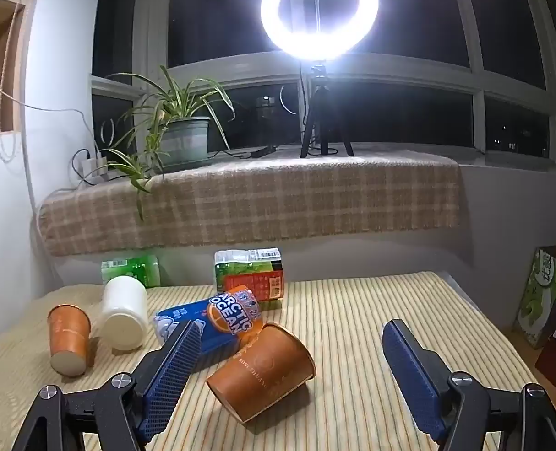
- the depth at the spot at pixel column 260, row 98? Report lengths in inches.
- Its depth is about 45 inches.
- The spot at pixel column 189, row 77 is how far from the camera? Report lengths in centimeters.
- Its depth is about 107 centimeters.
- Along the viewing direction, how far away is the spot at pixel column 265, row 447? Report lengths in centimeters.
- Somewhere near 18 centimeters.
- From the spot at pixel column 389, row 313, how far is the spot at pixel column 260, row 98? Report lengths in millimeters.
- The distance is about 1065 millimeters.
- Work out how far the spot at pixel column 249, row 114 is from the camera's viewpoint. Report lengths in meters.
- I'd say 1.17 meters.
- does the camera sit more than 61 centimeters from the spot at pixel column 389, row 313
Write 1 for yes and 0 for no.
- 0
